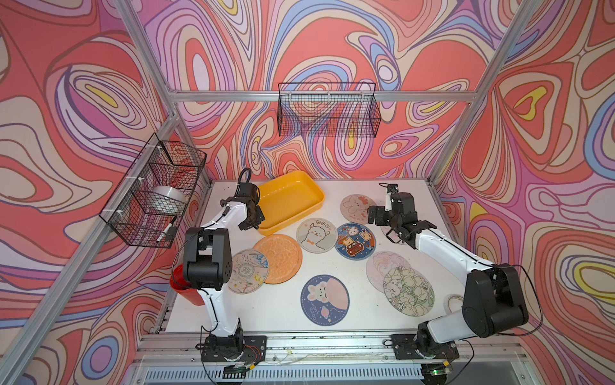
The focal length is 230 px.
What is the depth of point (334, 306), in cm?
83.1
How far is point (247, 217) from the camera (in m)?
0.74
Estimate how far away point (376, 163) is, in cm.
120.1
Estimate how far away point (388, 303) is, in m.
0.84
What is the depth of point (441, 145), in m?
1.12
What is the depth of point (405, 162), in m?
1.19
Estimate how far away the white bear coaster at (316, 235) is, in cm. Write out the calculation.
Real size ≈ 18.2 cm
Opposite edges: (295, 235), (337, 235)
Size in pixels = 337 - 295 = 42 px
Distance from the camera = focal length × real size / size in pixels = 230 × 18.2 / 42 = 99.7 cm
